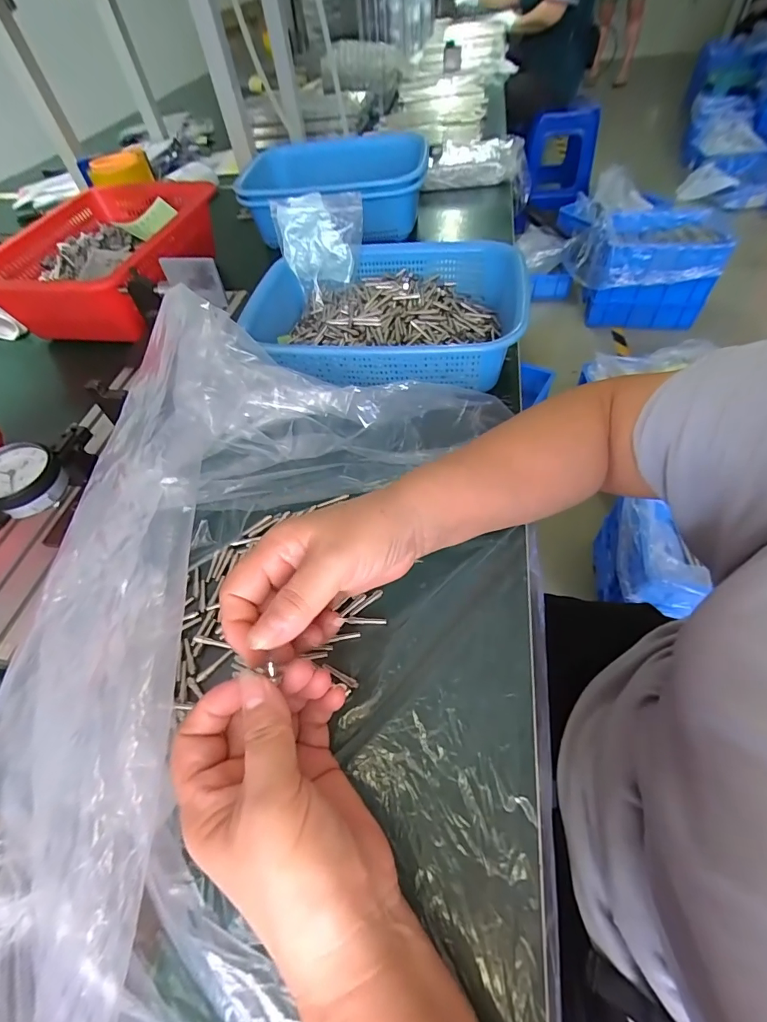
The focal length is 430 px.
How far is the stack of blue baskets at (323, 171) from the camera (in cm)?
70.3
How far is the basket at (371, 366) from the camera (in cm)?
46.4
